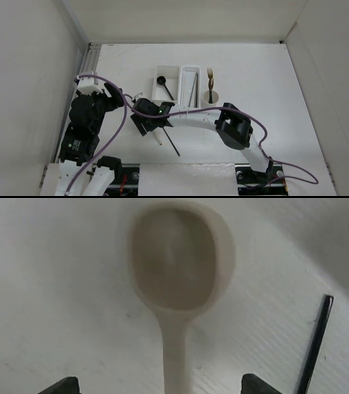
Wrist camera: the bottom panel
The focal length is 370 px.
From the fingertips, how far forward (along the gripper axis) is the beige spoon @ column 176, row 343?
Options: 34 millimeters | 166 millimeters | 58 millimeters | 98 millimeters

34 millimeters

